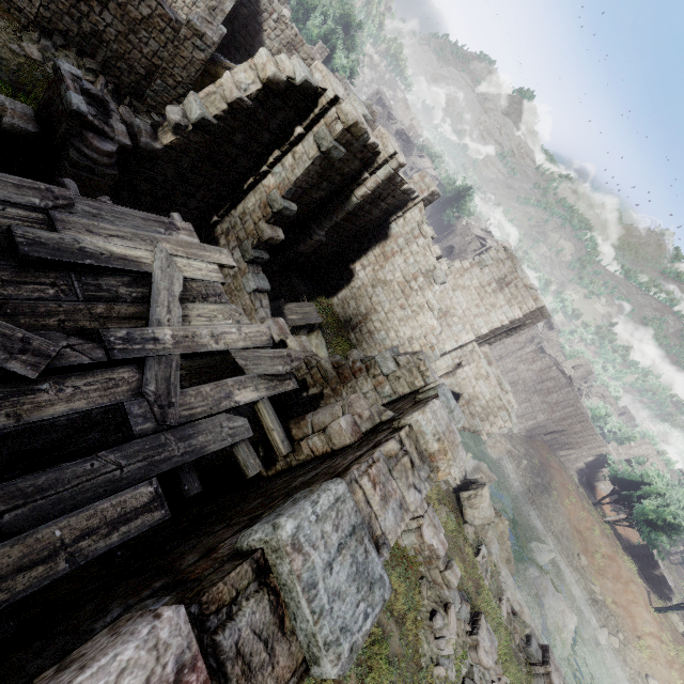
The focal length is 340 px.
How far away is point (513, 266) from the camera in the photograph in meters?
20.5

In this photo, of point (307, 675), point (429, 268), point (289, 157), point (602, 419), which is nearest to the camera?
point (307, 675)

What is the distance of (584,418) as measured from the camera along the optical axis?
139 feet

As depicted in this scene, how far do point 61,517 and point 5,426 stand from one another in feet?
2.71

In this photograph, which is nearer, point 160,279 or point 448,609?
point 160,279

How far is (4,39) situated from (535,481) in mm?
53784

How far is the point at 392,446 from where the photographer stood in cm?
327

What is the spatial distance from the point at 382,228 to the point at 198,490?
17.9m

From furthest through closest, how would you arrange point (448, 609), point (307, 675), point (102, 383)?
point (448, 609) → point (102, 383) → point (307, 675)

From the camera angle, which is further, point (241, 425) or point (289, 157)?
point (289, 157)

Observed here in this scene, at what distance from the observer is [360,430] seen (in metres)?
4.72

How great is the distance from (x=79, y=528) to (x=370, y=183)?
48.0 ft

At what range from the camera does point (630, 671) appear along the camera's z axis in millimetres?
32531

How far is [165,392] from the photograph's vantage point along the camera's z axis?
12.0ft

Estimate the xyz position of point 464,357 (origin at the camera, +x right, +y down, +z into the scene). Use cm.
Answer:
(821, 104, 2294)

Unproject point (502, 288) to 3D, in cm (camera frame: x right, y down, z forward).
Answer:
(977, -328, 2078)

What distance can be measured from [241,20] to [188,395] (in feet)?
89.6

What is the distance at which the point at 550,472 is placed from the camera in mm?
43562

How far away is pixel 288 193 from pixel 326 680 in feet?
46.7

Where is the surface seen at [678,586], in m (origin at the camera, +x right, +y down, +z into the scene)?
(58.35, 42.40, 59.38)

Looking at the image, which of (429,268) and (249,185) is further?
(429,268)

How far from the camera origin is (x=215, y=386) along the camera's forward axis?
4227mm

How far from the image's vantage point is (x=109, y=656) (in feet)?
3.57
